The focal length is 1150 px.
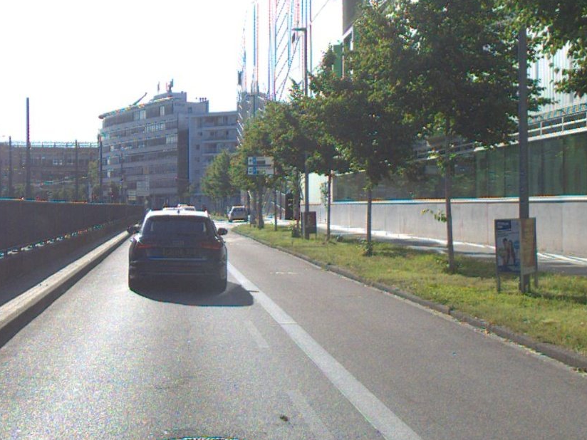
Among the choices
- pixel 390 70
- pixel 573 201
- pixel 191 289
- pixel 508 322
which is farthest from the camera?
pixel 573 201

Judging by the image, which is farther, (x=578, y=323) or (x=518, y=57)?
(x=518, y=57)

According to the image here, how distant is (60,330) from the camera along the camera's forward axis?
45.3 feet

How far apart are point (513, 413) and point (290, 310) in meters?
8.13

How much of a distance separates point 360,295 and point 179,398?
1055cm

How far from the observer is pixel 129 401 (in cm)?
900

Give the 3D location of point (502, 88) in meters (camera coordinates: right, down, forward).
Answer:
(4.12, -2.48, 23.12)

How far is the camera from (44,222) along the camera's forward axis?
27.0m

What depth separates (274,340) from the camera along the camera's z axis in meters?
13.1

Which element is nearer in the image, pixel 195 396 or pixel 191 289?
pixel 195 396

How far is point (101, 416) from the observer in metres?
8.57

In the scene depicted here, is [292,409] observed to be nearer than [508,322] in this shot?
Yes

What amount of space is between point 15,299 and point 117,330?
3145 millimetres

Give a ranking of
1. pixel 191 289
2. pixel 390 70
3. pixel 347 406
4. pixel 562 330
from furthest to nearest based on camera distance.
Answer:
pixel 390 70 → pixel 191 289 → pixel 562 330 → pixel 347 406

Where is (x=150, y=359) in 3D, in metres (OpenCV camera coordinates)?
(-1.43, 1.33, 11.41)

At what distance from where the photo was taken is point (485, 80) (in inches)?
899

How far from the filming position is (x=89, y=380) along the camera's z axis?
1003 centimetres

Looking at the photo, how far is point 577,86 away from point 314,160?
1139 inches

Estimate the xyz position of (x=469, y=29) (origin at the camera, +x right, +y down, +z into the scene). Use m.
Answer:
(3.56, -3.71, 23.84)

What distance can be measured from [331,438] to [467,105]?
1686cm

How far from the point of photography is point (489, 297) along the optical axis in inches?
690

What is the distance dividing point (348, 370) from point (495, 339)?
10.4ft

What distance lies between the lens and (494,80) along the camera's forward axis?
898 inches
